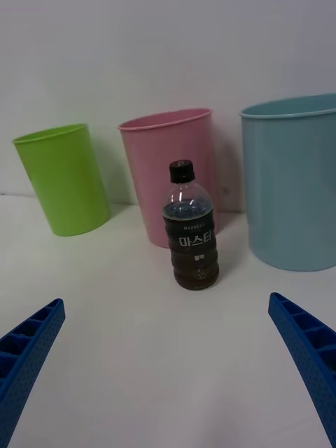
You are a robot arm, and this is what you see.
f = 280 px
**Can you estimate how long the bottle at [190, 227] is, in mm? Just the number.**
184

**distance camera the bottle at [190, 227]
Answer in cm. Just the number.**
34.8

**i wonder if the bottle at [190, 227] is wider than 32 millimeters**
Yep.

